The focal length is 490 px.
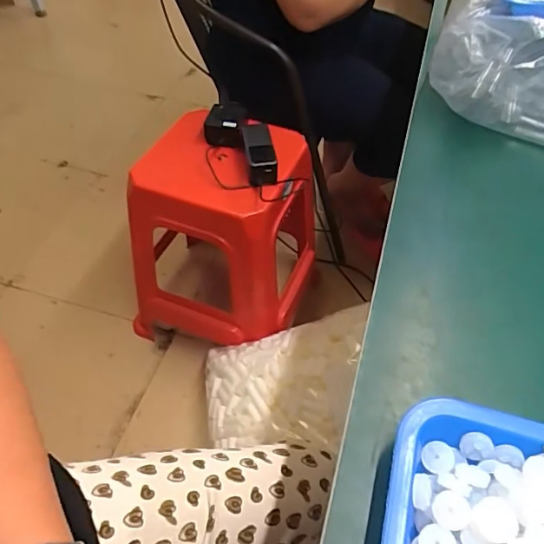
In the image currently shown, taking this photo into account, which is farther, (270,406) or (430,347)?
(270,406)

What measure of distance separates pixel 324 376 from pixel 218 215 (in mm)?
359

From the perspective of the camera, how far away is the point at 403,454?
0.32 metres

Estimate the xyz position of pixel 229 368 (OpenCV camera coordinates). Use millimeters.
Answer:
(-89, 201, 1033)

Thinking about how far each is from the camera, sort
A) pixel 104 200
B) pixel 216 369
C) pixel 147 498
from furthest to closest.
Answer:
1. pixel 104 200
2. pixel 216 369
3. pixel 147 498

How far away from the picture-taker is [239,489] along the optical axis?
51.0 centimetres

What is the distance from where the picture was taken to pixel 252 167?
3.088 ft

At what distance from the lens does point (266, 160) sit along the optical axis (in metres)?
0.94

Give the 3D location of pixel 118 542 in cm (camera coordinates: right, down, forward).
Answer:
(-13.7, 24.1, 44.1)

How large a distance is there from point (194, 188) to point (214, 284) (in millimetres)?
623

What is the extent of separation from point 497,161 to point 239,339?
2.308 ft

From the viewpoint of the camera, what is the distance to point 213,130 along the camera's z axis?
3.350 ft

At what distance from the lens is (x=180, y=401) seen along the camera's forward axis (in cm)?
115.8

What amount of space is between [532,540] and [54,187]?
6.341 ft

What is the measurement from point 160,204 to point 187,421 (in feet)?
1.65

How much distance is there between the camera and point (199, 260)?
1527 mm

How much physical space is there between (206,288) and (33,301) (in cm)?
48.4

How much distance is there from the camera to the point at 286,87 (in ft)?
4.19

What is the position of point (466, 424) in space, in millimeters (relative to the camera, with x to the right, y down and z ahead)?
(132, 104, 336)

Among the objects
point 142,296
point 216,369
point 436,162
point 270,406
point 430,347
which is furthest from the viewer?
point 142,296

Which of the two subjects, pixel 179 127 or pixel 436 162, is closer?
pixel 436 162

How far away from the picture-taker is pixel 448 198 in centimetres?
53.2
